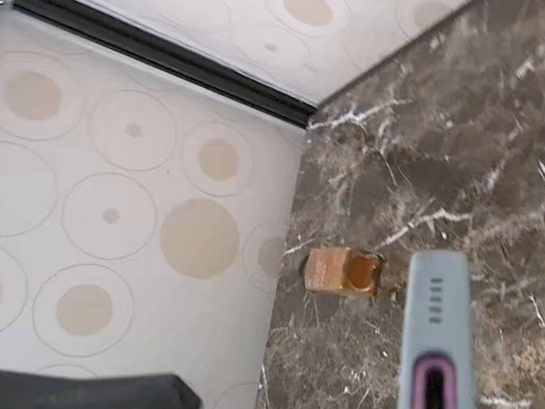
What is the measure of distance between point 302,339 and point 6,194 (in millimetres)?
377

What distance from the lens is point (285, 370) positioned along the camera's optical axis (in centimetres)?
67.8

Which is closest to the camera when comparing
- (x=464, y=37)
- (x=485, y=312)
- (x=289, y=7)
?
(x=485, y=312)

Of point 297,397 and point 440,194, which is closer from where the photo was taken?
point 440,194

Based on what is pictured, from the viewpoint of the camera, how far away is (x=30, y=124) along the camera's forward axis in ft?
2.534

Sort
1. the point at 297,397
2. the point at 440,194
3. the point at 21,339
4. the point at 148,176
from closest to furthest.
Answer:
the point at 440,194 < the point at 297,397 < the point at 21,339 < the point at 148,176

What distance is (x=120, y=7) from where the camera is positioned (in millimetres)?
780

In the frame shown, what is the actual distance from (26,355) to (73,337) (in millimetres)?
46

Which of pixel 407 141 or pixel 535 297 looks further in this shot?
pixel 407 141

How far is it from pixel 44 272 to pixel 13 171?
0.385 ft

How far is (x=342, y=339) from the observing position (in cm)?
57.0

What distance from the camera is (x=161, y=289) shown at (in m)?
0.788

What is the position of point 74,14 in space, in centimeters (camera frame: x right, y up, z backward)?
(-23.1, 22.3, -78.8)

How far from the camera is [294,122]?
88.2cm

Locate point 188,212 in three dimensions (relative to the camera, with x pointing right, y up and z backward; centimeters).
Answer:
(-10.4, -1.2, -81.9)

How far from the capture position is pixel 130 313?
30.37 inches

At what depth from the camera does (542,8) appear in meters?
0.409

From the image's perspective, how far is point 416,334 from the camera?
8.0 cm

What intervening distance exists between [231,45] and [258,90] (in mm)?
88

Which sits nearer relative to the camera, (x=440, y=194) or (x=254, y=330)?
(x=440, y=194)

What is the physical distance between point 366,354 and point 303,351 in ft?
0.447

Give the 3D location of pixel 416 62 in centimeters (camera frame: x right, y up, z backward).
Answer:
(15.9, 14.8, -58.1)

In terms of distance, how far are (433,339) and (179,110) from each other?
78.9cm
